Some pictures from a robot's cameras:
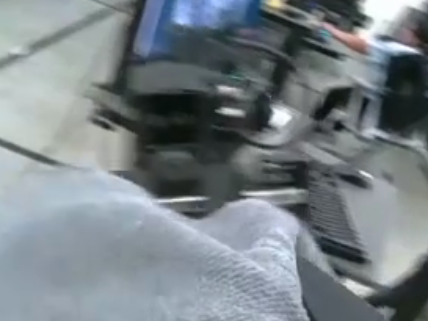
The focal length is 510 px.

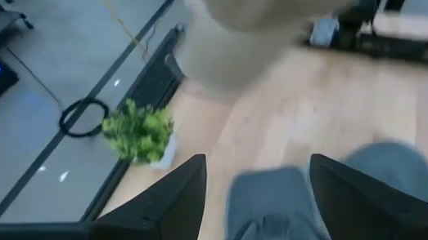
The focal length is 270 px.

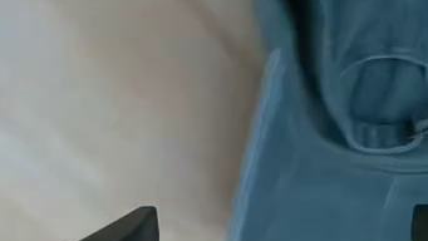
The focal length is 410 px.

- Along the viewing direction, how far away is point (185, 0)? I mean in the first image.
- Along the camera's viewing axis, point (185, 0) is 119.7 cm out.
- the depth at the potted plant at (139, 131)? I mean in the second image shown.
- The distance between the lens and the potted plant at (139, 131) is 45.7 cm.
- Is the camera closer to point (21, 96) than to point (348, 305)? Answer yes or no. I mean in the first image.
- no
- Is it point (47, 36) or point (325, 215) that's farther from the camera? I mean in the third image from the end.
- Of point (47, 36) and point (325, 215), the more distant from the viewpoint is point (47, 36).
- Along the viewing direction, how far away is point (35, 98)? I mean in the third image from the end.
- The distance from the camera to point (35, 98) is 346.1 cm.
